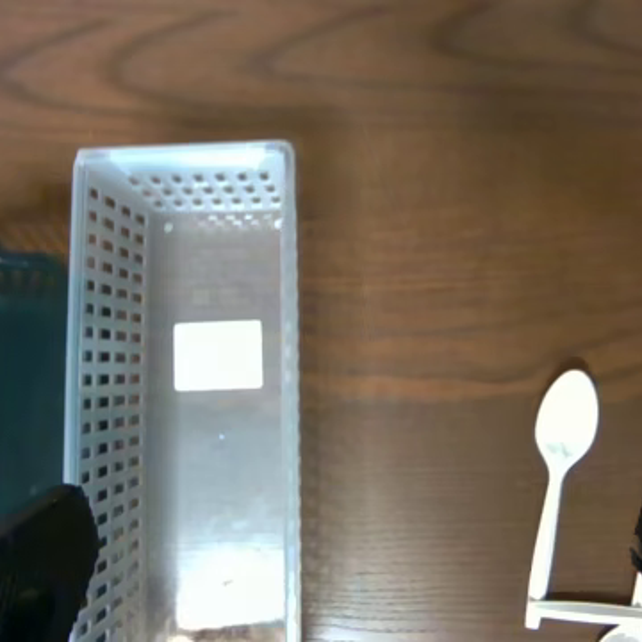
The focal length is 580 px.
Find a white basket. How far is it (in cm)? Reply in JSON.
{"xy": [179, 457], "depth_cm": 39.0}
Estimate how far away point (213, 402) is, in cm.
39.5
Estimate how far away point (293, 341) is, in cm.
33.2
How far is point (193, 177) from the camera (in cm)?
34.9
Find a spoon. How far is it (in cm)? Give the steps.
Location: (567, 409)
Edge pixels: (537, 600), (575, 369)
Size in pixels = √((575 − 537)² + (600 − 369)²) = 234 px
Actual size ≈ 15.2 cm
Distance = focal length × actual size ÷ size in pixels = 580 × 15.2 ÷ 234 = 37.7 cm
